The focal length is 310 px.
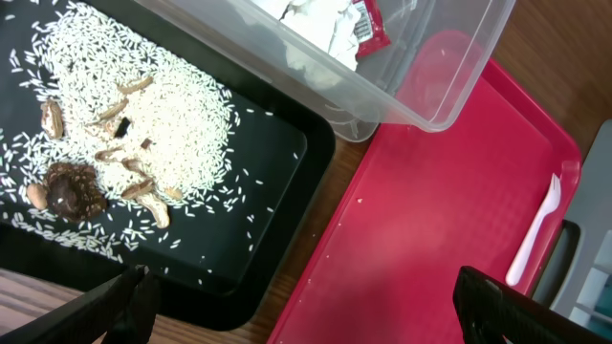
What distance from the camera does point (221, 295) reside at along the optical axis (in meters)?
0.274

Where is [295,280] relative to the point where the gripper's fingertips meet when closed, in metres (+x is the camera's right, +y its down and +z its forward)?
(-0.011, 0.070, 0.204)

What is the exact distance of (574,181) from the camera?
0.406m

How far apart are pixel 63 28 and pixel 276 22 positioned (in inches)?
6.48

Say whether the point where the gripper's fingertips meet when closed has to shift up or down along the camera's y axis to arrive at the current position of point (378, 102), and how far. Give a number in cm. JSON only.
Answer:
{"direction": "up", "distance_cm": 8.1}

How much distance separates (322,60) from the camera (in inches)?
7.28

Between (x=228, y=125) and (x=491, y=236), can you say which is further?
(x=491, y=236)

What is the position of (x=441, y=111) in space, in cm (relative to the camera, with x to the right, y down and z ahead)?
(9.6, -4.4, 22.1)

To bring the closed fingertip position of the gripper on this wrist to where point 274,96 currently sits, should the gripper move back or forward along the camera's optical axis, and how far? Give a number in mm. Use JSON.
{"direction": "forward", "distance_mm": 156}

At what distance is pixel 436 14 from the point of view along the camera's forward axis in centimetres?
29.3

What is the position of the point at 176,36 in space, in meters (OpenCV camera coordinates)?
(-0.096, -0.100, 0.226)

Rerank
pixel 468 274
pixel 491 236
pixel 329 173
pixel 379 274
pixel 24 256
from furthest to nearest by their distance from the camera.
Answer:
1. pixel 491 236
2. pixel 379 274
3. pixel 329 173
4. pixel 24 256
5. pixel 468 274

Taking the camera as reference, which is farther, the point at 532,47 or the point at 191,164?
the point at 532,47

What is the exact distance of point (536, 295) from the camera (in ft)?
1.335

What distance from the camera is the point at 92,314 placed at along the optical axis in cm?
6.8

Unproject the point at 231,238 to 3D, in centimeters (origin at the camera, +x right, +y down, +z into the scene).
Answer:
(-6.6, 5.7, 27.3)

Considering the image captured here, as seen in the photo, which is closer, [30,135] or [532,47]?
[30,135]

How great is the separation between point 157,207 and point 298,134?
13.4 centimetres

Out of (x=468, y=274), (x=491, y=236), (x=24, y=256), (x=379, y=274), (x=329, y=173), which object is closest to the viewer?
(x=468, y=274)

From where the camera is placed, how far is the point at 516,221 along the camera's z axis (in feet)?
1.288

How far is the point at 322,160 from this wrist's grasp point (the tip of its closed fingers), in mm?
175

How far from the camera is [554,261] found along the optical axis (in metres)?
0.407

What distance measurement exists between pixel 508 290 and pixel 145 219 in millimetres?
248

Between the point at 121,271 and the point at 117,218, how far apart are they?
43 millimetres

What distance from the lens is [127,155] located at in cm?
23.4

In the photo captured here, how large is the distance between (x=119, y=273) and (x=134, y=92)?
141 millimetres

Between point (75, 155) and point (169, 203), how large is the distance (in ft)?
0.243
